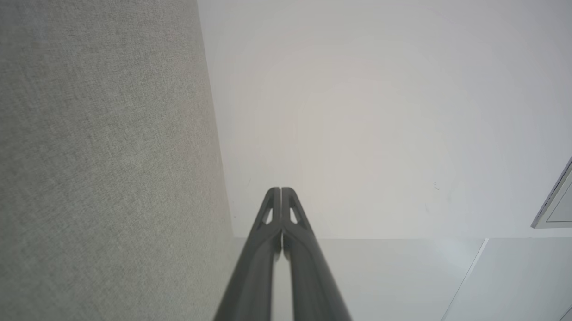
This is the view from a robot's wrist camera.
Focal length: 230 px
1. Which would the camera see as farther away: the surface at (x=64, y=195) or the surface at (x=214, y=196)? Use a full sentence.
Comparing how far the surface at (x=64, y=195) and the surface at (x=214, y=196) are from the camera, the farther is the surface at (x=214, y=196).
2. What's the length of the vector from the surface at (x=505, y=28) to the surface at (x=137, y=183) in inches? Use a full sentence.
The straight-line distance between the surface at (x=505, y=28) and the surface at (x=137, y=183) is 25.8 inches.
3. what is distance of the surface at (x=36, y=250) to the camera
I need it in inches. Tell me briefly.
The depth of the surface at (x=36, y=250) is 4.7 inches.
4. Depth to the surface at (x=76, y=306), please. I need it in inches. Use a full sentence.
The surface at (x=76, y=306) appears at a camera distance of 5.6 inches.
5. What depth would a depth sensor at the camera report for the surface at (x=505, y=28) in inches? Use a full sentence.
From the viewpoint of this photo, the surface at (x=505, y=28) is 16.2 inches away.
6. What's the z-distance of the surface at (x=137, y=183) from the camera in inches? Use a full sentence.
The estimated depth of the surface at (x=137, y=183) from the camera is 7.7 inches.
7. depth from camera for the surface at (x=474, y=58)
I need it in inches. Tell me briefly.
The surface at (x=474, y=58) sits 17.4 inches from the camera.
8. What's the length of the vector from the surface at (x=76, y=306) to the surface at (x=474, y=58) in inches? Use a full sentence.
Measured point to point, the surface at (x=76, y=306) and the surface at (x=474, y=58) are 26.5 inches apart.
